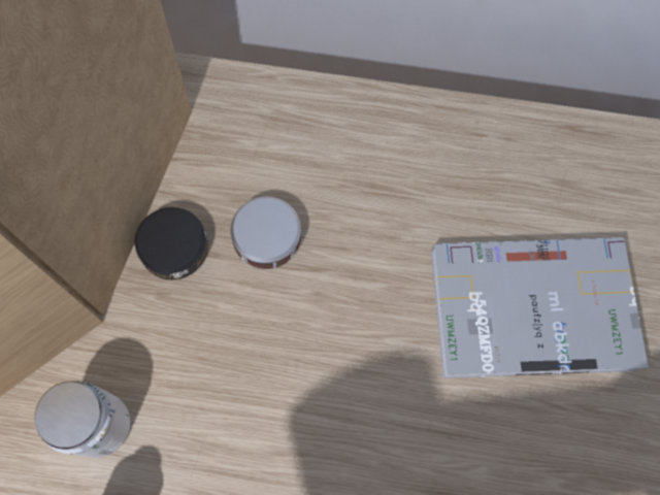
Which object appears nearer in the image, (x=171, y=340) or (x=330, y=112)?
(x=171, y=340)

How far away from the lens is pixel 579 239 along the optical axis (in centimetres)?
88.9

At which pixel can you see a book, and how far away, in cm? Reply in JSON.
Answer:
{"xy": [536, 307], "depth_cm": 86.0}

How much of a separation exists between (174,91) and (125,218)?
164mm

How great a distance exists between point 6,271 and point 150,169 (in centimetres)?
28.2

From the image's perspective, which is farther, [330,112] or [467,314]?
[330,112]

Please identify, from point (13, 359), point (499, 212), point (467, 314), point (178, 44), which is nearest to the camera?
point (13, 359)

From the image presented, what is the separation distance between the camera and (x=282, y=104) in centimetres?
96.3

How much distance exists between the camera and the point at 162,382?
84.1 cm

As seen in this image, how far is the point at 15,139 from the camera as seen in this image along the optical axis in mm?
548

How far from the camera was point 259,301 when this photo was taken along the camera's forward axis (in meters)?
0.876

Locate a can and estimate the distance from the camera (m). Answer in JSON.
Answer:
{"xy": [171, 243], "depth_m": 0.858}

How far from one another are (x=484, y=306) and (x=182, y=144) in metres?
0.432

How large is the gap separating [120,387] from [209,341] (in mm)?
115

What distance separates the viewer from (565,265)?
0.878m

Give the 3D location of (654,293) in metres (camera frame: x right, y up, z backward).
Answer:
(0.395, -0.056, -0.899)

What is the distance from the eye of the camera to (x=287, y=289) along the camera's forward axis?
88.2 cm

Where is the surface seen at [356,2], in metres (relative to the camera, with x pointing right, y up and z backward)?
(0.036, 0.337, -1.002)

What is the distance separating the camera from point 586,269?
878mm
